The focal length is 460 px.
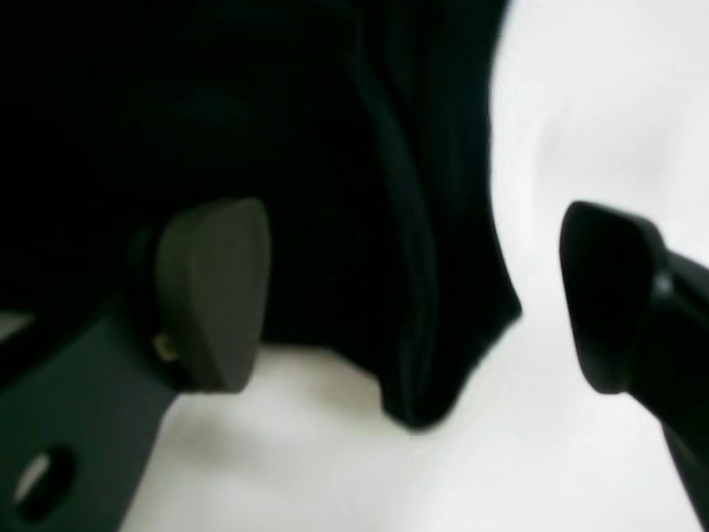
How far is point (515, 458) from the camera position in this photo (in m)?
0.184

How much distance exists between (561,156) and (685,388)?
0.425ft

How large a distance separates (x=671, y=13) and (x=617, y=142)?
56 mm

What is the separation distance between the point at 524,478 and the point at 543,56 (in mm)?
171

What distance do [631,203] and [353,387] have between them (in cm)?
13.4

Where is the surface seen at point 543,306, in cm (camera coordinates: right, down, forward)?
(7.6, 1.6, 17.7)

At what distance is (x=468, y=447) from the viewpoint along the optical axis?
0.598ft

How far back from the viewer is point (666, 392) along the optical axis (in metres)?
0.067

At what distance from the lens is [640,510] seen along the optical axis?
188 mm

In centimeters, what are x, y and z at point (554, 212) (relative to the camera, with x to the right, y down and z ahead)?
(8.0, -2.1, 17.3)

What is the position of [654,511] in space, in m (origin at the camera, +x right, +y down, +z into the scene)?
(0.132, 0.108, 0.188)

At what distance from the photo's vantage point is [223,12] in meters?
0.124

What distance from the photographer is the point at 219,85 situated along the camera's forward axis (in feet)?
0.420

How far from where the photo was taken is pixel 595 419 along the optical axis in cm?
18.4

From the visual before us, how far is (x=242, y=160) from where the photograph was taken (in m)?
0.132

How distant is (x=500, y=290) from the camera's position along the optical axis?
14.0 centimetres

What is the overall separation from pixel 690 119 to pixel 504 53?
84 millimetres

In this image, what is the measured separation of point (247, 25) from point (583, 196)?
0.440 feet
